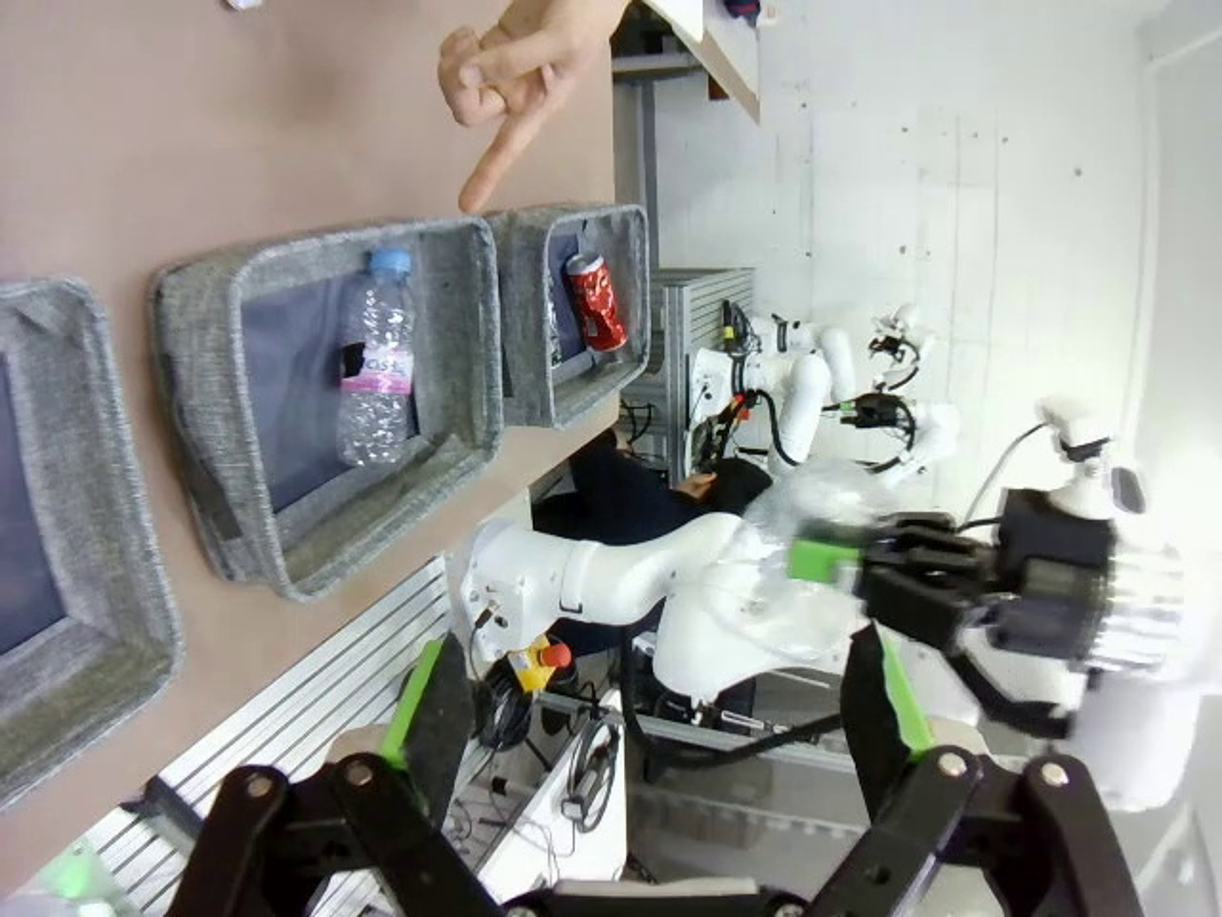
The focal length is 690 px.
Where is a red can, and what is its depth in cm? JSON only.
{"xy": [604, 333], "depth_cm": 88.9}
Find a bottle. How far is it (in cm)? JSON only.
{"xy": [379, 314], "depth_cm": 50.6}
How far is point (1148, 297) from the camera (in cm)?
254.0
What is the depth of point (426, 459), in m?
0.60
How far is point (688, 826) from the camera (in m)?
2.92
